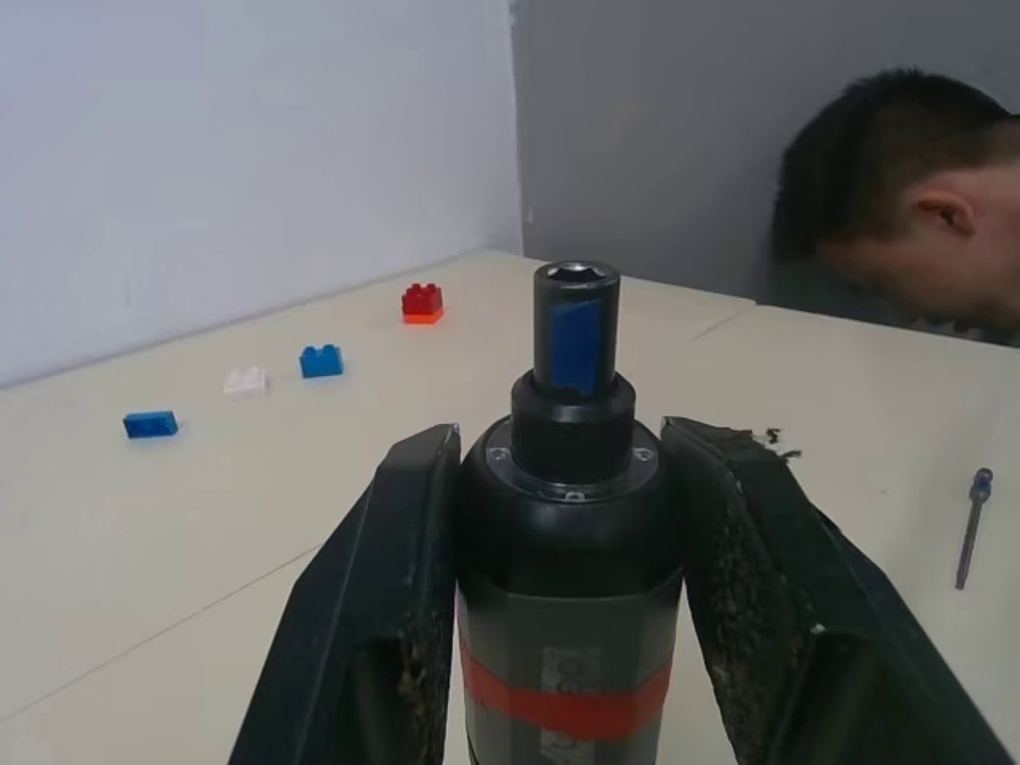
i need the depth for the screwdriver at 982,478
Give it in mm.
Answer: It's about 304 millimetres away.
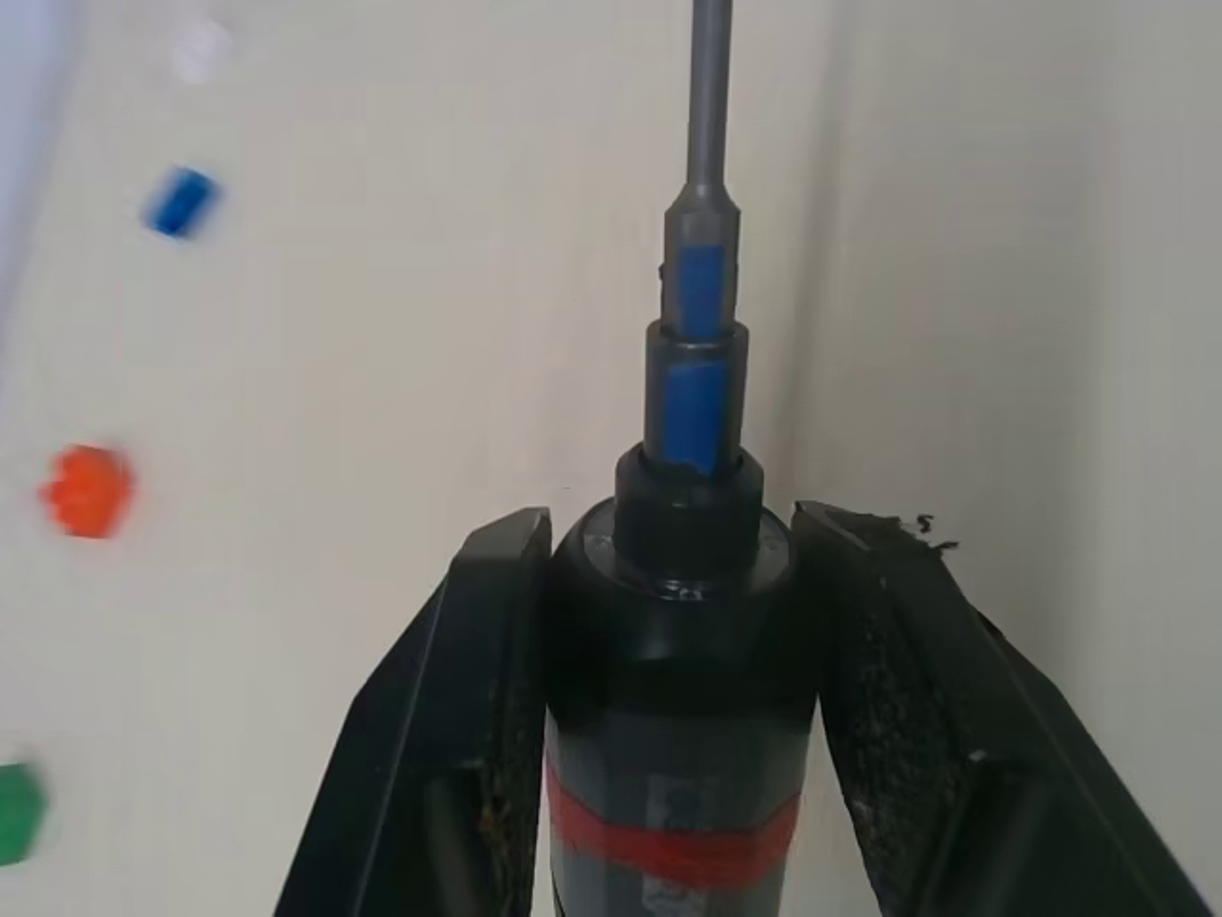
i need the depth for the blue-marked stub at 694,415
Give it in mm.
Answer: It's about 74 millimetres away.
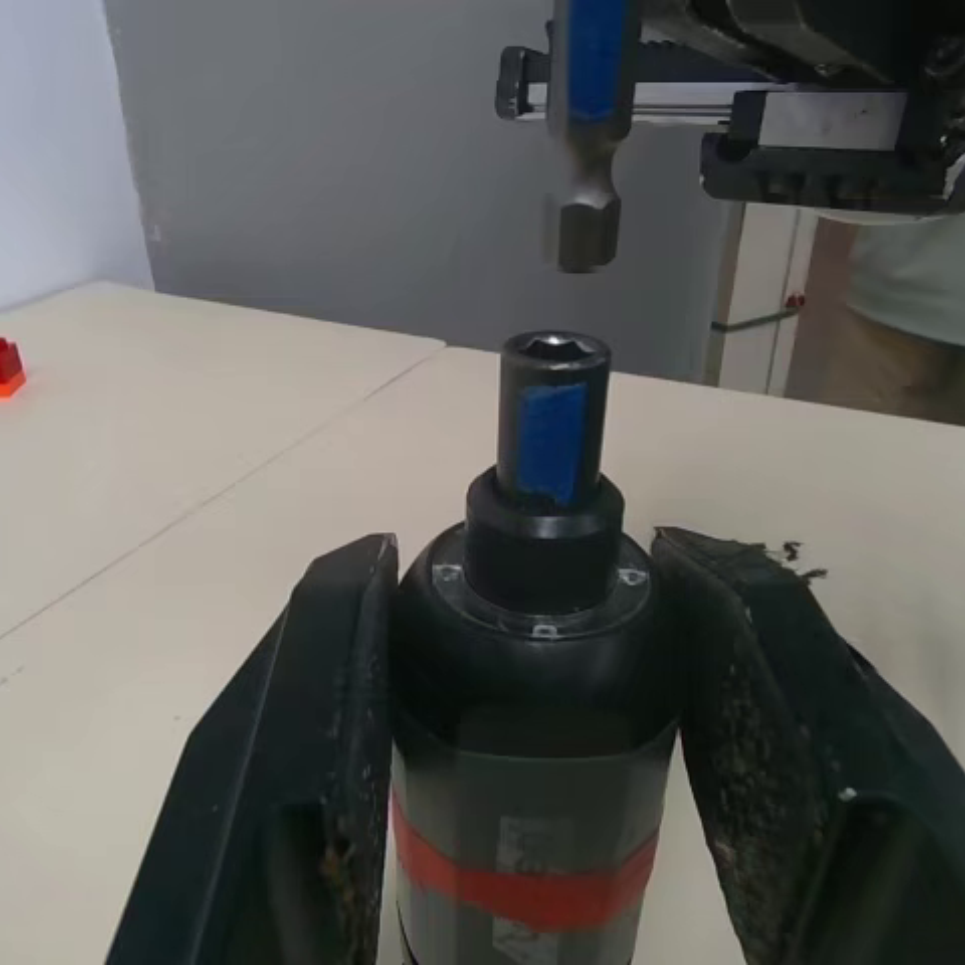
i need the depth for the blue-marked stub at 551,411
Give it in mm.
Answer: It's about 74 millimetres away.
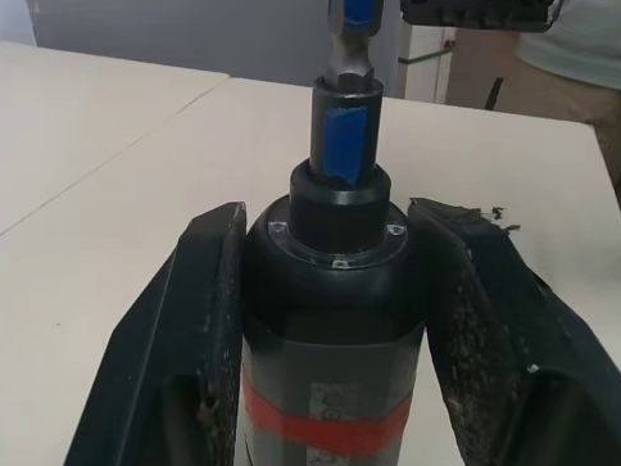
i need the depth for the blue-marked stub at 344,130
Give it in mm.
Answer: It's about 74 millimetres away.
